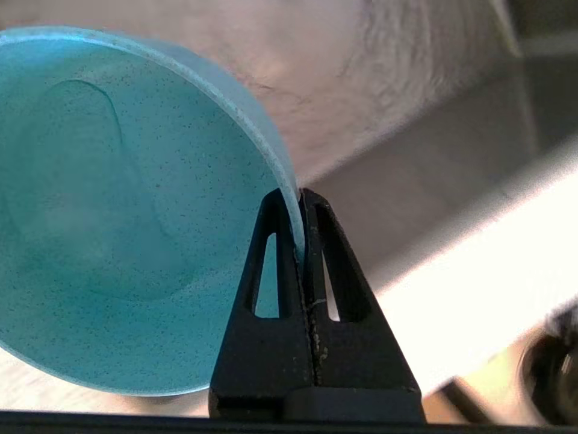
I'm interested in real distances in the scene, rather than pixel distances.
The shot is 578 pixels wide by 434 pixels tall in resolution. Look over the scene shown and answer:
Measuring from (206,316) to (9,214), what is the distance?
0.086 m

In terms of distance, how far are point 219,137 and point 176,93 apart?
2.2 centimetres

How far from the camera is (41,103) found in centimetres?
12.9

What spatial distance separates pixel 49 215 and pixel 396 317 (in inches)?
9.20

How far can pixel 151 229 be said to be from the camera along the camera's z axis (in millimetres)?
163

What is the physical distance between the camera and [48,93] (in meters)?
0.128

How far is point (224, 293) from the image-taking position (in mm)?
165

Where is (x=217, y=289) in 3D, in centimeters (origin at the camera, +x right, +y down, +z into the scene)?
(-3.2, 3.2, 16.7)

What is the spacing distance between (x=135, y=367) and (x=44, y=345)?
32 millimetres

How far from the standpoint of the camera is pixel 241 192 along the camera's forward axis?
15.5cm

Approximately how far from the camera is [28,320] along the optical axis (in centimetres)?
12.9

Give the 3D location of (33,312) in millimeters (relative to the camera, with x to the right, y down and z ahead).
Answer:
(-93, 35, 132)

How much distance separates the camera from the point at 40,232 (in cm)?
14.5

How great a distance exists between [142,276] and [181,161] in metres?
0.055

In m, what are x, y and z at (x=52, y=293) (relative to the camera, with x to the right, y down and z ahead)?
(-0.092, 0.030, 0.142)

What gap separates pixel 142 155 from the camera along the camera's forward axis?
0.151m

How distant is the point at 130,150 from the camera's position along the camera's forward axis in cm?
14.9
